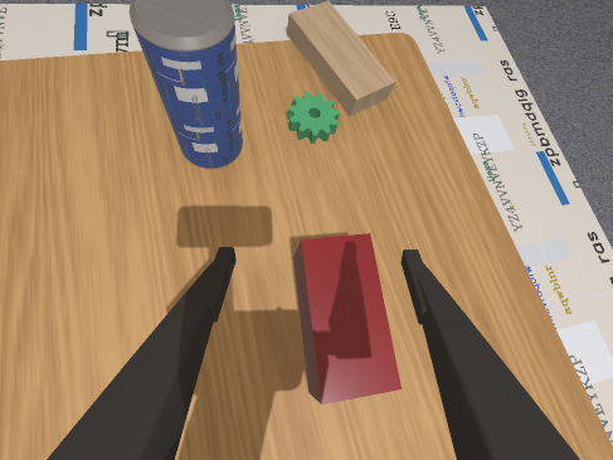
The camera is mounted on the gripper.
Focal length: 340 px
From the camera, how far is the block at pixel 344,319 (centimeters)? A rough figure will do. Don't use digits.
Twenty-one centimetres
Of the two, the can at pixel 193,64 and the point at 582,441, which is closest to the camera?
The can at pixel 193,64
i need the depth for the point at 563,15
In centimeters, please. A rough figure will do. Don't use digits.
One hundred forty-three centimetres
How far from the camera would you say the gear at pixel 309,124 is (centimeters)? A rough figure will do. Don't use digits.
Thirty centimetres
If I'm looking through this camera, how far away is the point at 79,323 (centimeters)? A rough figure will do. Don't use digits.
Twenty-four centimetres
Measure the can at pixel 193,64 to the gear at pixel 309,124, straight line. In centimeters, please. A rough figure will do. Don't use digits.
Fourteen centimetres
